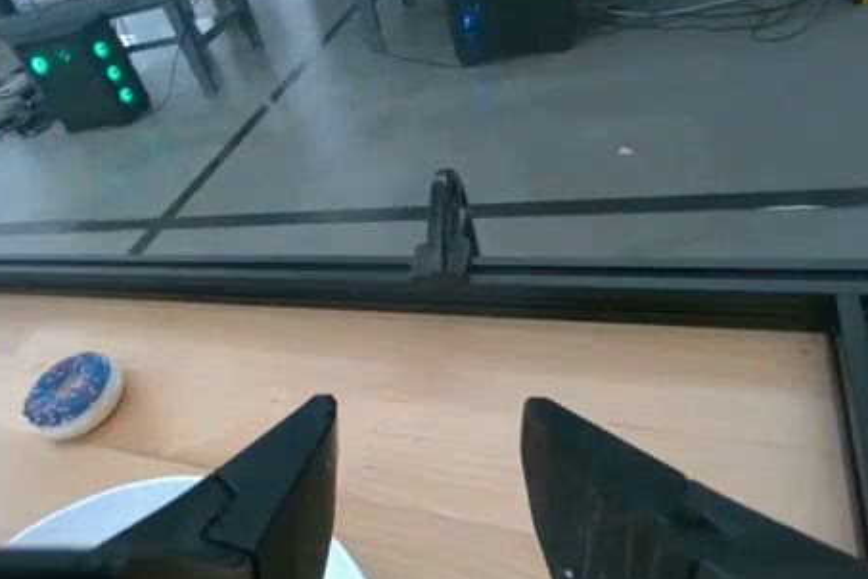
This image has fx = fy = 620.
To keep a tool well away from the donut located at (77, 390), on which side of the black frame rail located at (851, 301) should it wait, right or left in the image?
right
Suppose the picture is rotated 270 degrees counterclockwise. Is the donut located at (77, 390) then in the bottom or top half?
top
